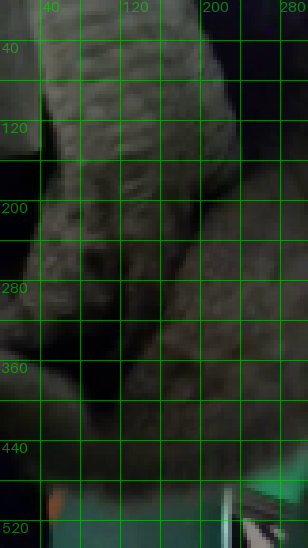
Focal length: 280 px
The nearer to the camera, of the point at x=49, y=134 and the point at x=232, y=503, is the point at x=49, y=134.
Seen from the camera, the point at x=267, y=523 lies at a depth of 0.154 m.
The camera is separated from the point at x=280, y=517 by 0.151 m.
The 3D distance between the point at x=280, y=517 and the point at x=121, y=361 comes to 0.154 m.
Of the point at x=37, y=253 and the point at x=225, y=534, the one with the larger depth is the point at x=225, y=534.
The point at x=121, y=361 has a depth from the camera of 0.078 m.
